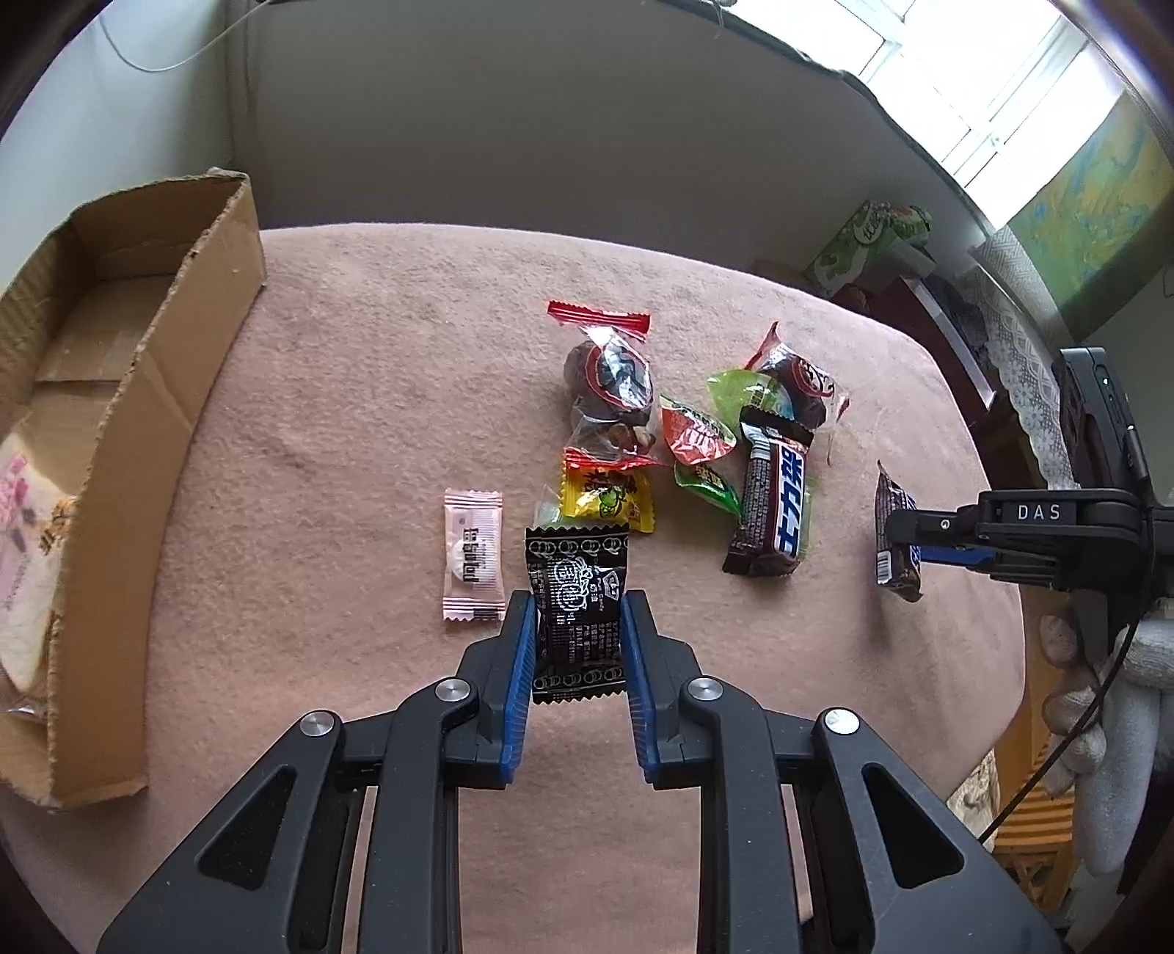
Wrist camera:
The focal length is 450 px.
To slide the yellow candy at pixel (610,500) away from the bar, which way do I push it, right or left, from the camera's view?
a) right
b) left
Answer:
b
Using a camera frame where z increases straight out from the lens, is the z value of the bar larger than that of the black candy packet at pixel (577,613)?
a) no
b) yes
Answer:
b
If the black candy packet at pixel (577,613) were turned to face away from the bar, which way would it face in the image, right or left?
a) right
b) left
Answer:
b
